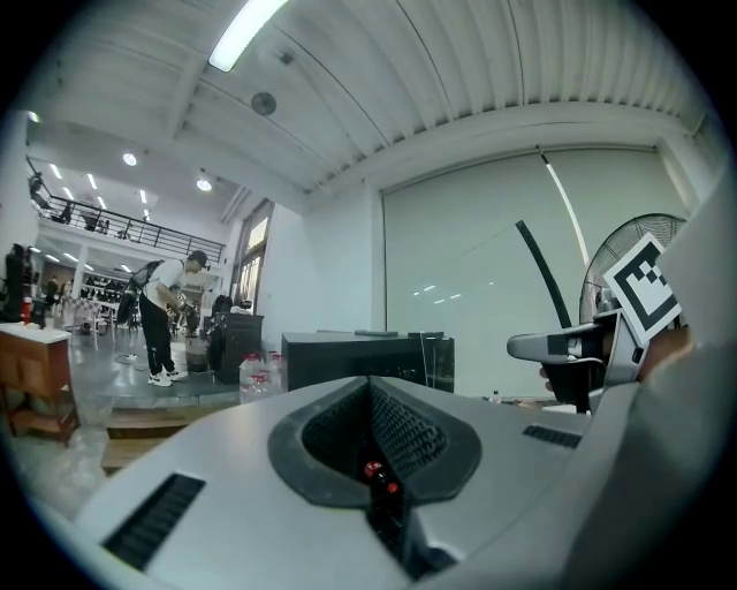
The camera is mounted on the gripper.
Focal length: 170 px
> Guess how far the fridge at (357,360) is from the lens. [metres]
That's 0.38 m.
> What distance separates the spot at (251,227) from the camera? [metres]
Approximately 4.83 m.
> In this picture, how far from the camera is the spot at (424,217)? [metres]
The depth is 1.70 m.
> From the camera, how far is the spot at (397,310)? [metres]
About 1.72 m.
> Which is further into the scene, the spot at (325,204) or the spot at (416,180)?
The spot at (325,204), I'd say.
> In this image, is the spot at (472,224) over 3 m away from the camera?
no
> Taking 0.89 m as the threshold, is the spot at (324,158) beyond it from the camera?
yes
